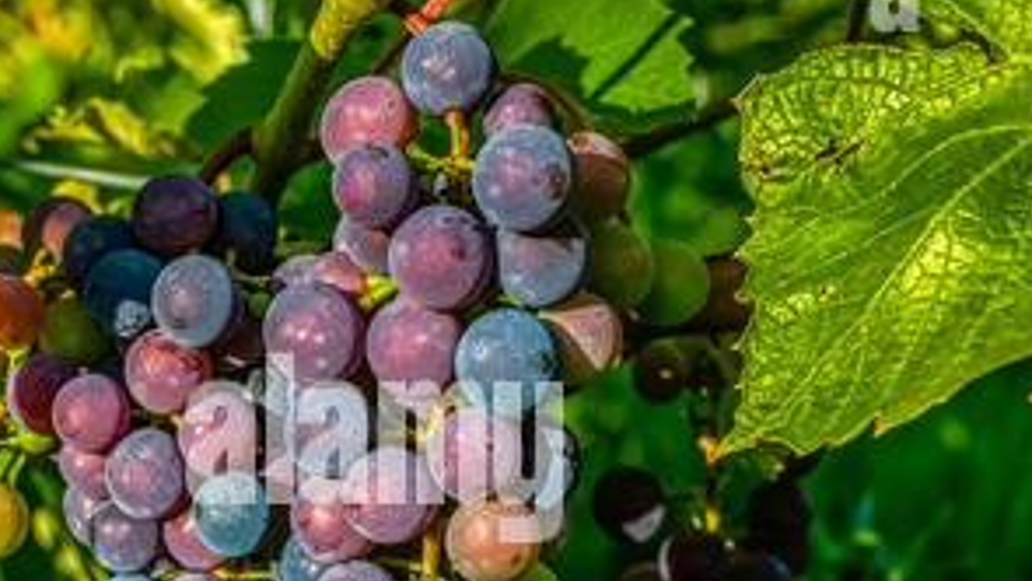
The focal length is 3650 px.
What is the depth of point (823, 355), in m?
0.541
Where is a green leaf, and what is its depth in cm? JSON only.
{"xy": [596, 43], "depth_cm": 68.2}
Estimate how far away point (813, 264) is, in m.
0.547
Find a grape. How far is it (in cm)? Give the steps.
Location: (522, 180)
Opposite edges: (498, 225), (550, 131)
Apparent span = √((550 - 498)² + (225 - 131)²) = 107 px
True span ≈ 1.6 cm
Depth = focal length × true span / apparent span = 3650 × 1.6 / 107 = 54.6 cm
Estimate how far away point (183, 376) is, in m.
0.573
